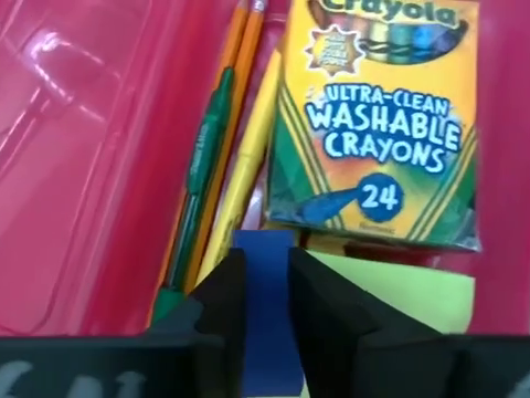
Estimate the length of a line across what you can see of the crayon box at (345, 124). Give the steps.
True size ≈ 7.1 cm
Edges: (275, 124), (475, 124)
Size in the image = 475 - 275 = 200 px
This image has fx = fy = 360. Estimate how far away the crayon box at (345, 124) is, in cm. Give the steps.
Distance from the camera = focal length · true size / size in the image = 360 · 7.1 / 200 = 12.8 cm
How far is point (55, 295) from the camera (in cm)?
16.4
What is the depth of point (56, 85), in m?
0.186
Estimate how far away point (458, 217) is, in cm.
11.9
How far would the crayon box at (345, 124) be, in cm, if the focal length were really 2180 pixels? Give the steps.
Distance from the camera = focal length · true size / size in the image = 2180 · 7.1 / 200 = 77.4 cm
